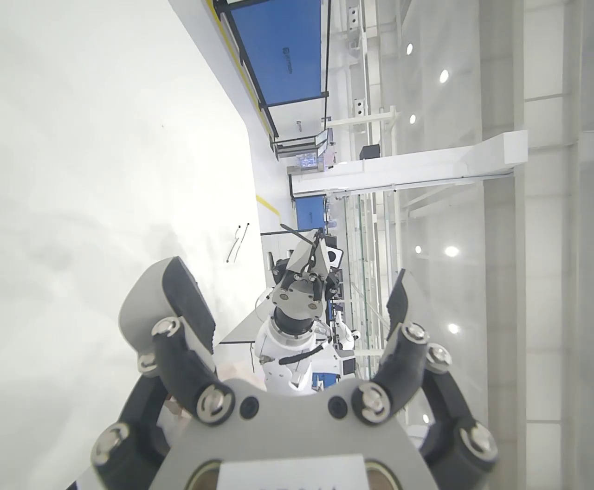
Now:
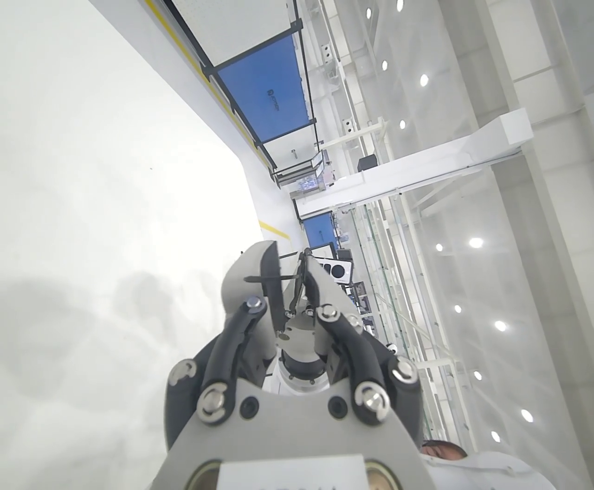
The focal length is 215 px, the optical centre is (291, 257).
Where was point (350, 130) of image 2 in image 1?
[360, 112]
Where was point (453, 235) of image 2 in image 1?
[433, 240]
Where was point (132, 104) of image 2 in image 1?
[152, 50]
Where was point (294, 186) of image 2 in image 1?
[293, 161]
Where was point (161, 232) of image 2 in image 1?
[166, 192]
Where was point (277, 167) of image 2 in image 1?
[279, 136]
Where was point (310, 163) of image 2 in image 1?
[313, 140]
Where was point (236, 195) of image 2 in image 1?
[238, 162]
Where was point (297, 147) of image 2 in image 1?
[303, 119]
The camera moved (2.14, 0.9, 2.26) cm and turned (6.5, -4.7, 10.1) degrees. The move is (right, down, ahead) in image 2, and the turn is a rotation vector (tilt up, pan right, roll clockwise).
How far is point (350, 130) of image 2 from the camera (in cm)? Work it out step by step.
Same point in image 1: (360, 112)
Lens distortion: small
Without the rotation = (360, 112) rotated by (-6.5, 4.7, -10.1) degrees = (351, 131)
Parallax in x = 351 − 350 = 1 px, too small to triangulate
Depth ≈ 415.1 cm
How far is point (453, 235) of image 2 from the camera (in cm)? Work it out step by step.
Same point in image 1: (433, 240)
Lens distortion: small
Without the rotation = (433, 240) rotated by (-6.5, 4.7, -10.1) degrees = (455, 237)
Parallax in x = 455 − 453 = 2 px, too small to triangulate
Depth ≈ 324.2 cm
